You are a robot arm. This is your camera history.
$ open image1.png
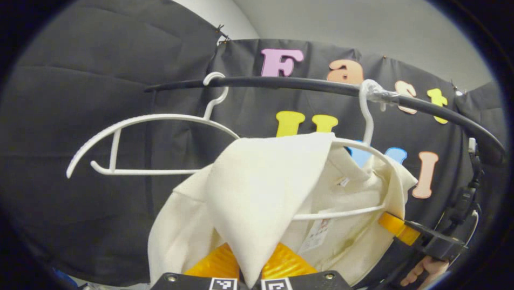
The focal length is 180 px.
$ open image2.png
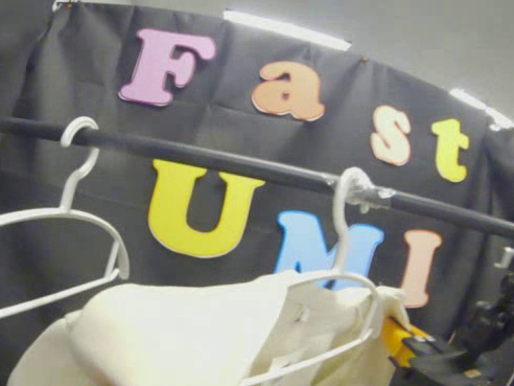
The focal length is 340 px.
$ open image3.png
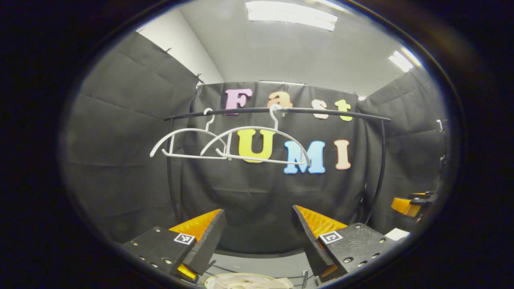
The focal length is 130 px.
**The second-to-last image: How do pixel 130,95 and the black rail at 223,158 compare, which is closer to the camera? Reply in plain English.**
Going with the black rail at 223,158.

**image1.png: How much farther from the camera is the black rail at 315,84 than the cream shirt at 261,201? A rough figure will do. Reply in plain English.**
Around 10 cm deeper.

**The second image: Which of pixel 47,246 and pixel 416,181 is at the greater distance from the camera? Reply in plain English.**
That would be pixel 416,181.

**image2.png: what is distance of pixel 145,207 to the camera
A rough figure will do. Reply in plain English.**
Close to 85 cm.

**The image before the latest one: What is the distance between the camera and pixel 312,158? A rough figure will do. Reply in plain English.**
Looks like 93 cm.

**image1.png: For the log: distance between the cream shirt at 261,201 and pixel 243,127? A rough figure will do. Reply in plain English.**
Best guess: 84 cm.

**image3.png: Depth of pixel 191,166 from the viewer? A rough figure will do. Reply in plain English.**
Estimated at 97 cm.

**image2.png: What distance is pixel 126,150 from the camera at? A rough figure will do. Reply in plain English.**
28 cm, roughly.

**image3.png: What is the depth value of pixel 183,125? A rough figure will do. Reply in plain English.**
It's 106 cm away.

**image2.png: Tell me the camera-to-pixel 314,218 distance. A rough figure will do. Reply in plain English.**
Its depth is about 91 cm.

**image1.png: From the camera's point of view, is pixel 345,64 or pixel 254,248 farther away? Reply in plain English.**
Pixel 345,64, I'd say.

